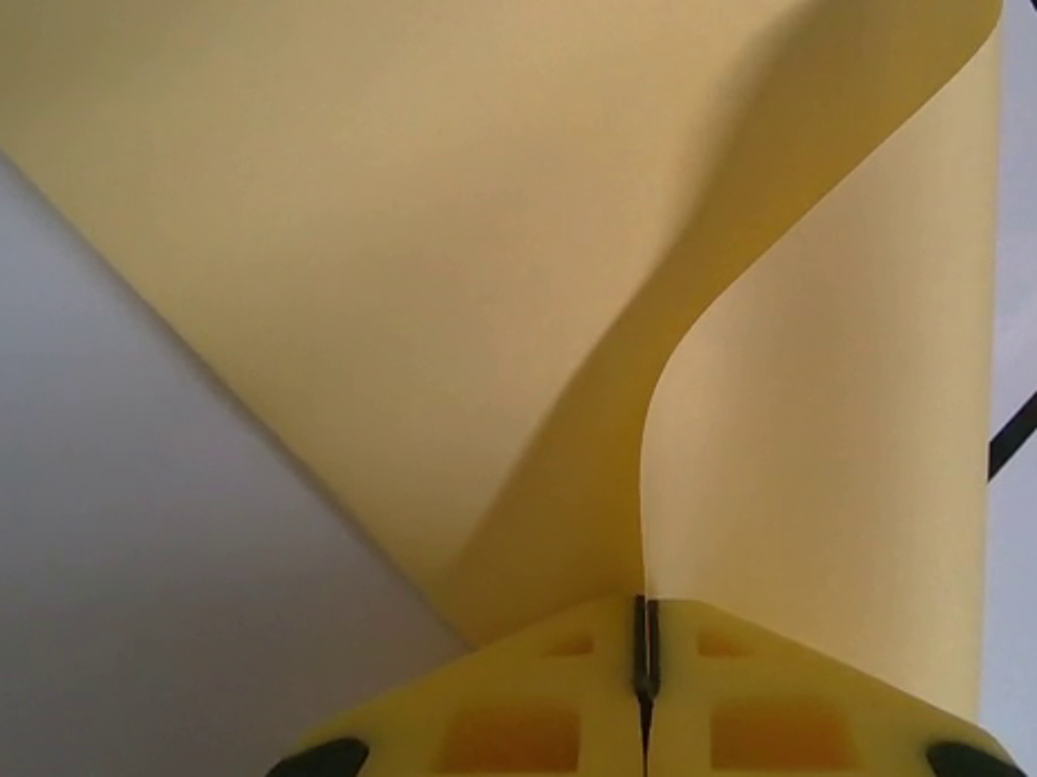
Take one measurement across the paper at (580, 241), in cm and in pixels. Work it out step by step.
True size ~ 10.1 cm
Endpoints: (83, 233), (990, 248)
Size in pixels = sqrt((990 - 83)**2 + (248 - 233)**2) = 907 px
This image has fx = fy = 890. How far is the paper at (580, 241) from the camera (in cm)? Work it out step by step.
Depth = focal length * true size / size in pixels = 890 * 10.1 / 907 = 9.9 cm
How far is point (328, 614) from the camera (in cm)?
8.5
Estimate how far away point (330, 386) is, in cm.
8.5
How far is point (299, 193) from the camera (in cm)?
8.5
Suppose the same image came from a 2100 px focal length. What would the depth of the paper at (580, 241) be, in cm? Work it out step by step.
Depth = focal length * true size / size in pixels = 2100 * 10.1 / 907 = 23.4 cm
